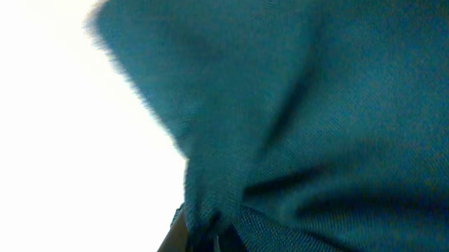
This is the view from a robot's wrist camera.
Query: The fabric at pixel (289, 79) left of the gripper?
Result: no
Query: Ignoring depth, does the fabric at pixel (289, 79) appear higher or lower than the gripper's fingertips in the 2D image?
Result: higher
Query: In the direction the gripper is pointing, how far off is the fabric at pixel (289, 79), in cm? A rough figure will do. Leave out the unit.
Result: 4
